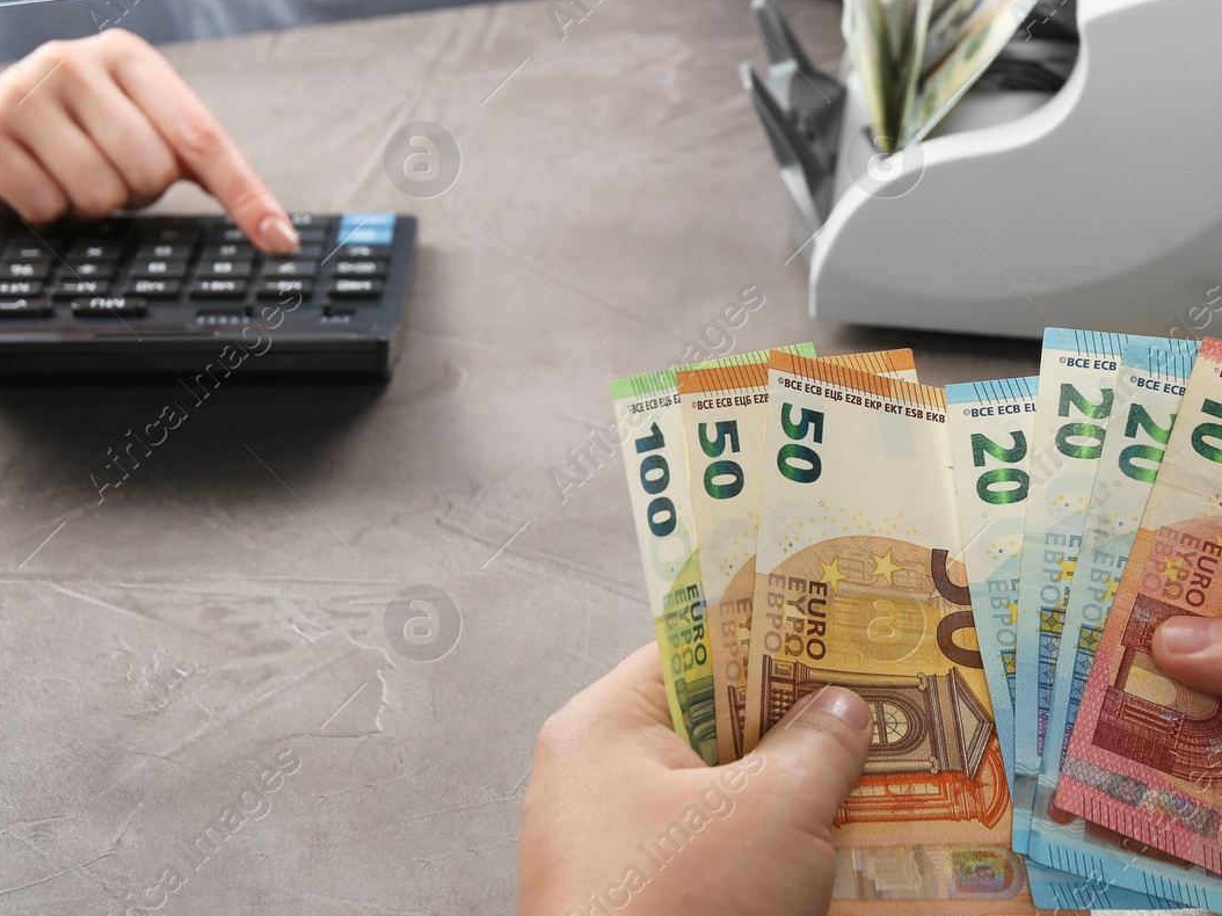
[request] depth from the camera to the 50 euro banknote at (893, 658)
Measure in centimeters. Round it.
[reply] About 37 cm.
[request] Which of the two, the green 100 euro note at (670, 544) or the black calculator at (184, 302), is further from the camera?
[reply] Looks like the black calculator.
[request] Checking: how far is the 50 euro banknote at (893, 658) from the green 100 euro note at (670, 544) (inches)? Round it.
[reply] They're about 2 in apart.
